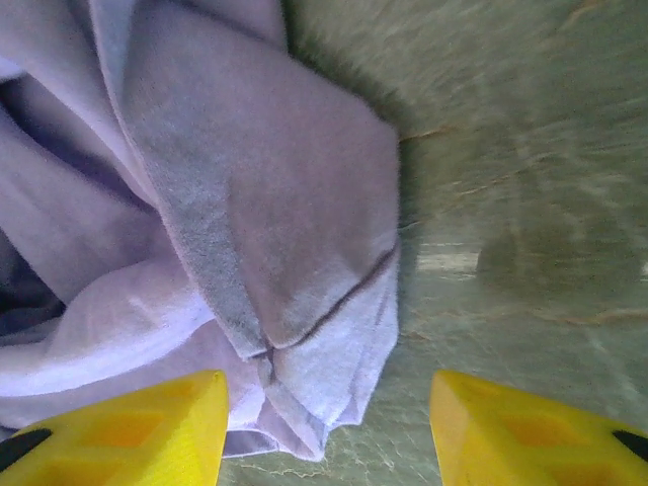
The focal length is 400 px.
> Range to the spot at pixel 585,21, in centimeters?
6.7 cm
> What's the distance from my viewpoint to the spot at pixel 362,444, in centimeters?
17.1 cm
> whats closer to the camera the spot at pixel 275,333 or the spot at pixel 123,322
the spot at pixel 275,333
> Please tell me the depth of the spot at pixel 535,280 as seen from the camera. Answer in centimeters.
9.4 cm
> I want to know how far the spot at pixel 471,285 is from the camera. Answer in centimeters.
10.4 cm
